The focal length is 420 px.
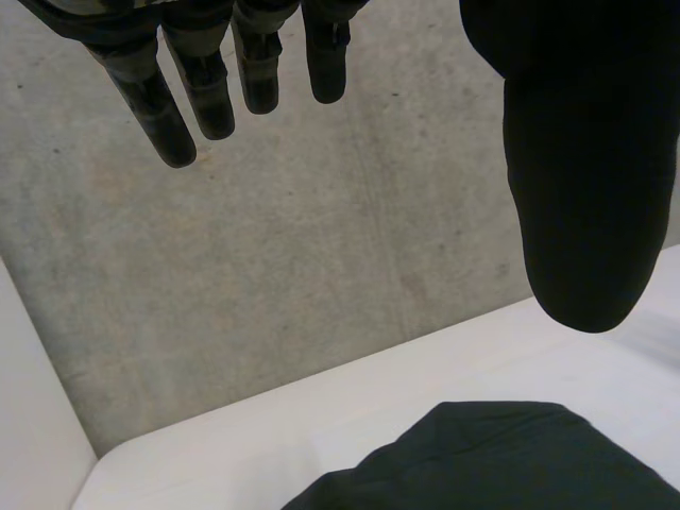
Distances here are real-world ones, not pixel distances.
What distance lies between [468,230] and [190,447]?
1.918 feet

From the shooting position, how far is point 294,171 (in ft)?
2.208

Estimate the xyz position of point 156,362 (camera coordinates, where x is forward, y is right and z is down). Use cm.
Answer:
(68.1, -30.2, 17.1)

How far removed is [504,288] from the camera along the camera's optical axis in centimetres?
79.4

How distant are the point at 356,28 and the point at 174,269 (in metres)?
0.478

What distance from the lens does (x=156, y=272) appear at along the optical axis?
65.6 cm

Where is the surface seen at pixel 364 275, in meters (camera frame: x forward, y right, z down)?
(0.730, 0.042, 0.030)

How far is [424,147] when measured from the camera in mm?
711

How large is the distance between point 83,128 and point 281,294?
0.385 metres

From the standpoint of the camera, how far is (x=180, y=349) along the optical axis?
68.5cm

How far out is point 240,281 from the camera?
2.251 ft

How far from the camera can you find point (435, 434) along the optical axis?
1.262 ft

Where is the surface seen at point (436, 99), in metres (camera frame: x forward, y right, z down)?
(0.700, 0.160, -0.268)

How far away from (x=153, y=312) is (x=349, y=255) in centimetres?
33.2

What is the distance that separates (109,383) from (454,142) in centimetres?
70.0

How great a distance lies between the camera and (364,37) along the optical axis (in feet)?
2.156

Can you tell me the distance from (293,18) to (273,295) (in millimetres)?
437

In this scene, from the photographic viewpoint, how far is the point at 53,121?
59.2cm
